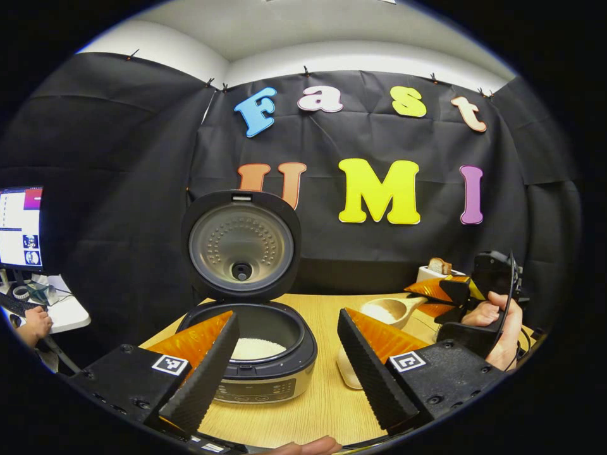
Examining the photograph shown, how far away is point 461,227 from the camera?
0.665 metres

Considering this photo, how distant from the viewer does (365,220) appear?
78.0 centimetres

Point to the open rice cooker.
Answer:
(253, 354)

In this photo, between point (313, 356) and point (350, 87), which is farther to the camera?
point (350, 87)

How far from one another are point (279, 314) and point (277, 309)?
11mm

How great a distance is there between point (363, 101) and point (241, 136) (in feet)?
2.111

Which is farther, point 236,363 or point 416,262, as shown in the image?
point 416,262

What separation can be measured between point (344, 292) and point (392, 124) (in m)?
0.862

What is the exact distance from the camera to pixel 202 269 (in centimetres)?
33.4

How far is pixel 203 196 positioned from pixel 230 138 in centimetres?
79.3

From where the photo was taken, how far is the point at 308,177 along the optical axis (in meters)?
0.831

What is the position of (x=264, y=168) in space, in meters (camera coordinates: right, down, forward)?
(-0.174, -0.307, 0.869)

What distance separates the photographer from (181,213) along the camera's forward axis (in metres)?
0.842

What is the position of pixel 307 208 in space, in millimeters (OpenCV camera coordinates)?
(17, -88, 830)

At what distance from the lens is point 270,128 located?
0.871 metres

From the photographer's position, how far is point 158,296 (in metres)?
0.707

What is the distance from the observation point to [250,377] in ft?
0.532

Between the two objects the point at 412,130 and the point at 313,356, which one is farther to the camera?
the point at 412,130
